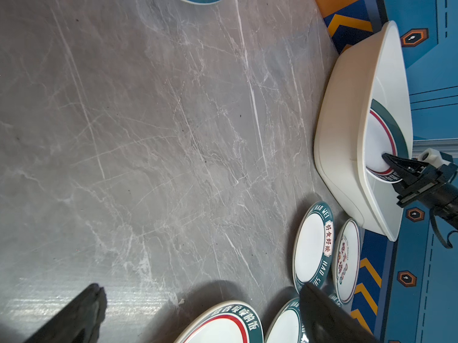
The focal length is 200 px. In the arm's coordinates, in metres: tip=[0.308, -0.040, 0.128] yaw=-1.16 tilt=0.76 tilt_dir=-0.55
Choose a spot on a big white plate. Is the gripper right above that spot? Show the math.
Big white plate: pixel (287, 342)
Spot straight below the gripper: (119, 232)
Error right in the picture ≈ 0.302 m
Error up in the picture ≈ -0.258 m
Picture right, in the arm's axes = (cos(yaw), sin(yaw)) = (cos(-1.16), sin(-1.16)) = (0.399, -0.917)
Picture up, in the arm's axes = (-sin(yaw), cos(yaw)) = (0.917, 0.399)
Move = error right · picture right + error up · picture up = 0.302 · (0.399, -0.917) + (-0.258) · (0.917, 0.399) = (-0.116, -0.380) m
New position = tip + move = (0.308, -0.040) + (-0.116, -0.380) = (0.192, -0.420) m
Length of the move = √((-0.116)² + (-0.380)²) = 0.397 m
Lined up (within 0.02 m)? 0.397 ≥ 0.02, so no
